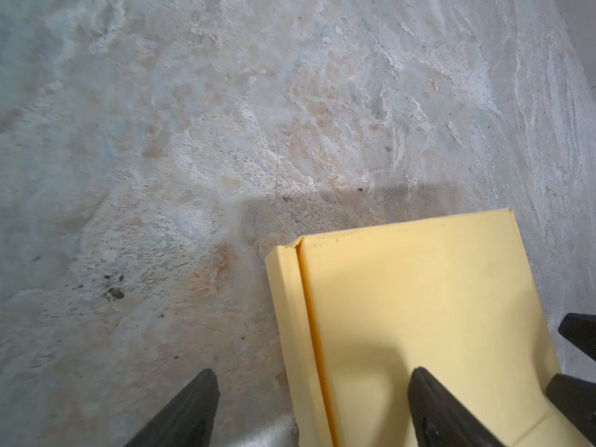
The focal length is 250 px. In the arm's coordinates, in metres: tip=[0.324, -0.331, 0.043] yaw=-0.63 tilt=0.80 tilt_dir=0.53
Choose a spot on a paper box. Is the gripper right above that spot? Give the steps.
Paper box: pixel (413, 309)
Going straight down, the gripper lands at: (310, 382)
Gap right in the picture: about 0.042 m
Gap up in the picture: about 0.023 m
Picture right, in the arm's axes = (cos(yaw), sin(yaw)) = (cos(-0.63), sin(-0.63)) = (0.808, -0.589)
Picture up, in the arm's axes = (-sin(yaw), cos(yaw)) = (0.589, 0.808)
Move = gap right * picture right + gap up * picture up = 0.042 * (0.808, -0.589) + 0.023 * (0.589, 0.808) = (0.047, -0.006) m
Target = tip + move = (0.324, -0.331) + (0.047, -0.006) = (0.371, -0.337) m
Length of the move = sqrt(0.047^2 + (-0.006)^2) = 0.047 m
Lined up (within 0.02 m)? 0.047 >= 0.02, so no
